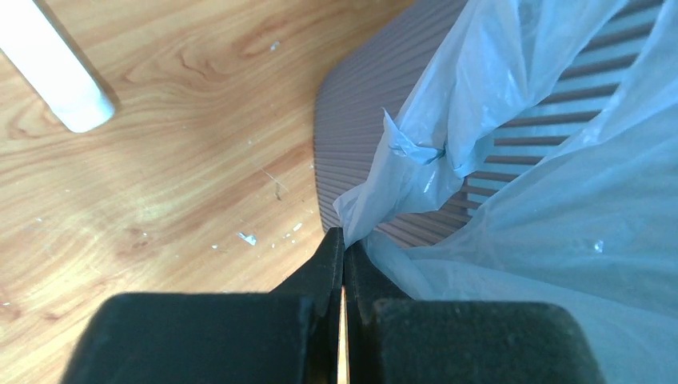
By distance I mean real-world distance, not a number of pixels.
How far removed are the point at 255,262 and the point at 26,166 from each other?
0.168 m

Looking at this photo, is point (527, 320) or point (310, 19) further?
point (310, 19)

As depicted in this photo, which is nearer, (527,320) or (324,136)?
(527,320)

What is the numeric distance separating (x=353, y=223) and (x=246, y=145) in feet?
0.613

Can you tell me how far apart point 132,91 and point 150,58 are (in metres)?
0.027

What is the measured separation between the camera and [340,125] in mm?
235

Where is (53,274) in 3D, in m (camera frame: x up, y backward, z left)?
(-0.055, -0.237, 0.203)

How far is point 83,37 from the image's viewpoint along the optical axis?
8.95 inches

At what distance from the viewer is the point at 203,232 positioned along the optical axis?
27.4 centimetres

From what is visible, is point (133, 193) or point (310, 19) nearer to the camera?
point (133, 193)

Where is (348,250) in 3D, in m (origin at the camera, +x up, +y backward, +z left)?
(-0.019, -0.116, -0.001)

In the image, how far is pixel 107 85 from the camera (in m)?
0.236

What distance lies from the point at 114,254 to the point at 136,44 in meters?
0.151

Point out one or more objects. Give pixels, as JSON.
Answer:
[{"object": "film", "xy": [560, 224]}]

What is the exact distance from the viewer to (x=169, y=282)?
0.881ft

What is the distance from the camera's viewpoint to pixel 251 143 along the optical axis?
281 millimetres

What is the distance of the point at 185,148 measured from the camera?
26.1cm

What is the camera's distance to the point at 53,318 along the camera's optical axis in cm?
24.0
